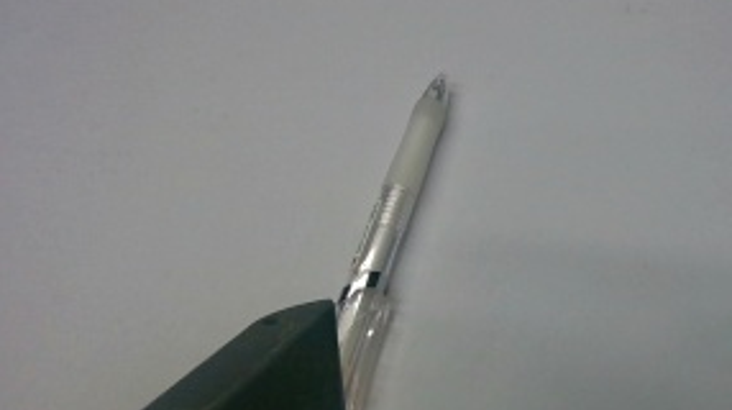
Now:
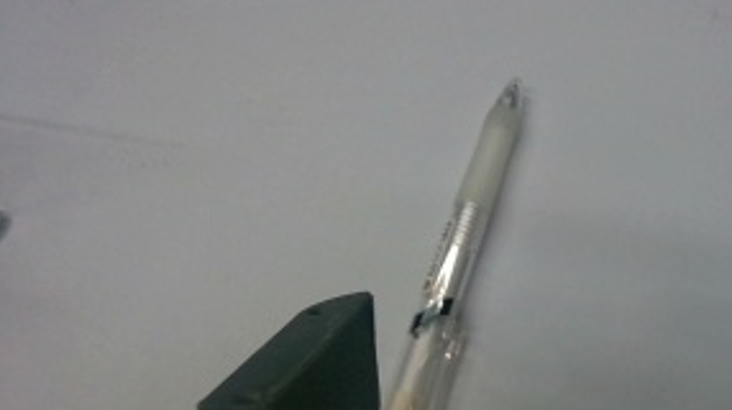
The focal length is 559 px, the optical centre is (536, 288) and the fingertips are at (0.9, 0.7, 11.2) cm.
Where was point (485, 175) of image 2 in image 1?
[412, 160]
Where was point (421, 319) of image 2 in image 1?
[347, 292]
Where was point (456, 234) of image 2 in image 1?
[383, 214]
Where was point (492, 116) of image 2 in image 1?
[419, 108]
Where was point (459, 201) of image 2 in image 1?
[386, 184]
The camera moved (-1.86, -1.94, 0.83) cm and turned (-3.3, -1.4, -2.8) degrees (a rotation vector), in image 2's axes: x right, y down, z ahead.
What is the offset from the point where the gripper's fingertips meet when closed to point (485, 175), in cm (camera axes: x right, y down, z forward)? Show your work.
Same point in image 1: (412, 160)
Lens distortion: small
With the camera's turn undone = (412, 160) rotated by (3.3, 1.4, 2.8) degrees = (432, 121)
Shift in y = 121 - 175 = -54 px
Pixels from centre = 121 - 288 = -167 px
Depth = (focal length * move down - pixels from centre * move ahead) / shift = (559 * (-1.94) - (-167) * 0.83) / (-54) = (-1084.46 - (-138.61)) / (-54) = -945.85 / (-54) = 17.5 cm
Right of the camera = (x - centre x) * depth / focal length = (485 - 536) * 17.5 / 559 = -1.6 cm
Down from the camera = (y - centre y) * depth / focal length = (175 - 288) * 17.5 / 559 = -3.5 cm
From the fingertips = (right, down, depth) - fingertips = (-1.6, -3.5, 17.5) - (0.9, 0.7, 11.2) = (-2.5, -4.2, 6.3) cm
Between the fingers? no
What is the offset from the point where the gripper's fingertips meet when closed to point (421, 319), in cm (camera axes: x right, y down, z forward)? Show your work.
Same point in image 1: (347, 292)
Lens distortion: small
With the camera's turn undone = (347, 292) rotated by (3.3, 1.4, 2.8) degrees = (363, 251)
Shift in y = 251 - 319 = -68 px
Pixels from centre = 251 - 288 = -37 px
Depth = (focal length * move down - pixels from centre * move ahead) / shift = (559 * (-1.94) - (-37) * 0.83) / (-68) = (-1084.46 - (-30.71)) / (-68) = -1053.75 / (-68) = 15.5 cm
Right of the camera = (x - centre x) * depth / focal length = (421 - 536) * 15.5 / 559 = -3.2 cm
Down from the camera = (y - centre y) * depth / focal length = (319 - 288) * 15.5 / 559 = 0.9 cm
From the fingertips = (right, down, depth) - fingertips = (-3.2, 0.9, 15.5) - (0.9, 0.7, 11.2) = (-4.1, 0.2, 4.3) cm
Between the fingers? no
